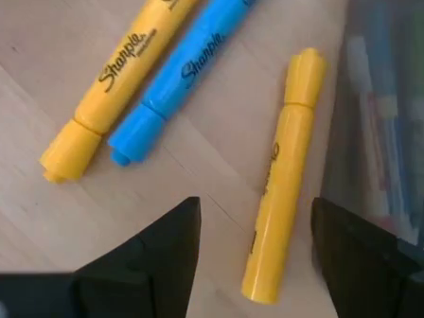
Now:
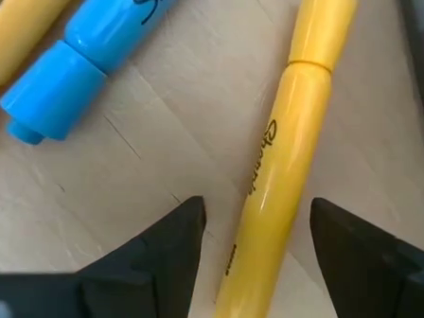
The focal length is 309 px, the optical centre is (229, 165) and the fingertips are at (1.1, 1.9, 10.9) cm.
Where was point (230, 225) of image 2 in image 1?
[251, 218]
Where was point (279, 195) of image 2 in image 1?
[284, 195]
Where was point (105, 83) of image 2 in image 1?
[165, 126]
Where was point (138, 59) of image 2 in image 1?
[185, 109]
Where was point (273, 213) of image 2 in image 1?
[281, 208]
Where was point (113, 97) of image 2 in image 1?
[169, 135]
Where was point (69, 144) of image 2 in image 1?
[144, 166]
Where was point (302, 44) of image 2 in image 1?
[292, 91]
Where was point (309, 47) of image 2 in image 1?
[297, 93]
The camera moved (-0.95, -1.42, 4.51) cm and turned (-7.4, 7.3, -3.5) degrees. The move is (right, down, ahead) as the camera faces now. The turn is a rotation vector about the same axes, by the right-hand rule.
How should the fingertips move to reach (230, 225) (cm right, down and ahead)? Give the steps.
In image 1: (251, 218)
Lens distortion: small
Without the rotation = (251, 218) rotated by (7.4, -7.3, 3.5) degrees = (209, 178)
Disparity in y = 178 - 225 = -47 px
Pixels from centre = 178 - 165 = 13 px
Depth = (focal length * move down - pixels from centre * move ahead) / disparity = (309 * (-1.42) - 13 * 4.51) / (-47) = (-438.78 - 58.63) / (-47) = -497.41 / (-47) = 10.6 cm
Right of the camera = (x - centre x) * depth / focal length = (230 - 229) * 10.6 / 309 = 0.0 cm
Down from the camera = (y - centre y) * depth / focal length = (225 - 165) * 10.6 / 309 = 2.1 cm
Offset = (right, down, depth) - fingertips = (0.0, 2.1, 10.6) - (1.1, 1.9, 10.9) = (-1.1, 0.2, -0.3) cm
Would closing now pinch that exact spot? yes
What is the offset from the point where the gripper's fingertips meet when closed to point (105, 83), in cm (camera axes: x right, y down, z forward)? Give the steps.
In image 1: (165, 126)
Lens distortion: small
Without the rotation = (165, 126) rotated by (7.4, -7.3, 3.5) degrees = (124, 77)
Disparity in x = 124 - 105 = 19 px
Pixels from centre = 124 - 229 = -105 px
Depth = (focal length * move right - pixels from centre * move ahead) / disparity = (309 * (-0.95) - (-105) * 4.51) / 19 = (-293.55 - (-473.55)) / 19 = 180 / 19 = 9.5 cm
Right of the camera = (x - centre x) * depth / focal length = (105 - 229) * 9.5 / 309 = -3.8 cm
Down from the camera = (y - centre y) * depth / focal length = (83 - 165) * 9.5 / 309 = -2.5 cm
Offset = (right, down, depth) - fingertips = (-3.8, -2.5, 9.5) - (1.1, 1.9, 10.9) = (-4.9, -4.4, -1.4) cm
Would closing now pinch that exact spot? no
